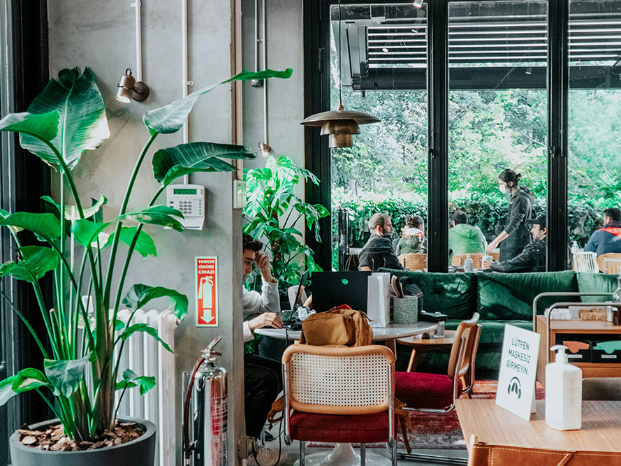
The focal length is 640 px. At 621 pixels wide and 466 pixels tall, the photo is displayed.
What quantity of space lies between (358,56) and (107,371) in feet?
15.9

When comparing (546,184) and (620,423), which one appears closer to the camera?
(620,423)

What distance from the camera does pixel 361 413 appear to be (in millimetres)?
2800

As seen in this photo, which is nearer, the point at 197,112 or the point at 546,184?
the point at 197,112

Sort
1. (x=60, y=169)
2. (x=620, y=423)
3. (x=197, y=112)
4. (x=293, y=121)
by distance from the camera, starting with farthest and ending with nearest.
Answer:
(x=293, y=121), (x=197, y=112), (x=60, y=169), (x=620, y=423)

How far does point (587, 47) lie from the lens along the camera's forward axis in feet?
20.4

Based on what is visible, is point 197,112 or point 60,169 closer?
point 60,169

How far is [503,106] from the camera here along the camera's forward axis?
626 cm

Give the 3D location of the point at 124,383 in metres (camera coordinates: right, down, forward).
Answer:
(-0.67, 0.54, 2.31)

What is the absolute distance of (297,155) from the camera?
241 inches

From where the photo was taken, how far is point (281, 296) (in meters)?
5.63

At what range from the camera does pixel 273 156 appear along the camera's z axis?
5.91 m

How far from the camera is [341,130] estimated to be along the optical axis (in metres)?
4.31

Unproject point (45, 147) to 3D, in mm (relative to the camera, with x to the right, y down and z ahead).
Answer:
(-880, -283, 2151)

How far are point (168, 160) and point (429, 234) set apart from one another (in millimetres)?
4427

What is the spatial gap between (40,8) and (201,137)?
0.90 metres

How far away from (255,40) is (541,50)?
111 inches

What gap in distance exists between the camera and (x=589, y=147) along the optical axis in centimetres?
619

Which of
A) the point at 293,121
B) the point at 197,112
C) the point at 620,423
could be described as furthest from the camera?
the point at 293,121

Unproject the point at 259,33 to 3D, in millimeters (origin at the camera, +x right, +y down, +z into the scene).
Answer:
(-466, -1825, 5883)

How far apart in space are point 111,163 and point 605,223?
4997mm

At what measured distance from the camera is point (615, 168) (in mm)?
6169

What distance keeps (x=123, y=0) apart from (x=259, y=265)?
5.78ft
